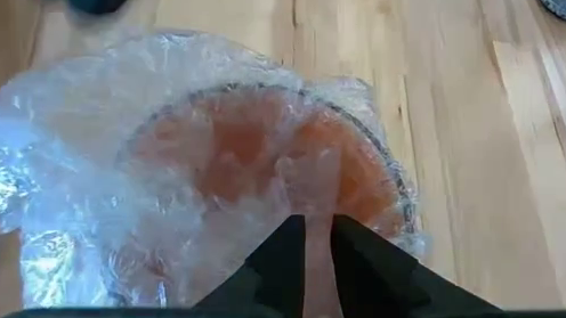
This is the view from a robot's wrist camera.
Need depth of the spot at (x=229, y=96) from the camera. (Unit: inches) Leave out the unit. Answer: 4.6
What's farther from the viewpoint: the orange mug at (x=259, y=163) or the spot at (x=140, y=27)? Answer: spot at (x=140, y=27)
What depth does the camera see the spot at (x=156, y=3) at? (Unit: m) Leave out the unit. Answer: 0.274
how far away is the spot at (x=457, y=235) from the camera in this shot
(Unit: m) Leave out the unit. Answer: 0.230
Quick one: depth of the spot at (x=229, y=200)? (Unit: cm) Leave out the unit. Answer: 11.8
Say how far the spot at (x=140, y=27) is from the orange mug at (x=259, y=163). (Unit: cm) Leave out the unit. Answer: 19.4
